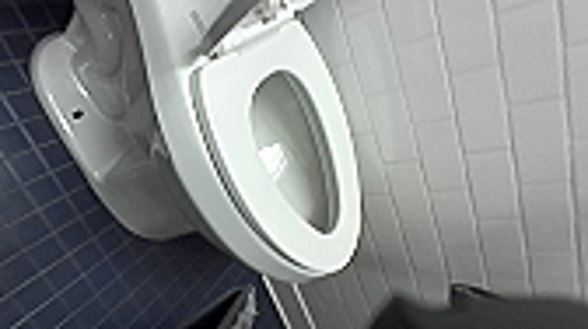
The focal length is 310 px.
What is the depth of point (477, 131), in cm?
57.7
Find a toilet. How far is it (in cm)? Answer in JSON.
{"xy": [183, 85], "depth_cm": 37.1}
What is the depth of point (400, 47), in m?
0.577
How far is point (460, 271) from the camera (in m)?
0.722
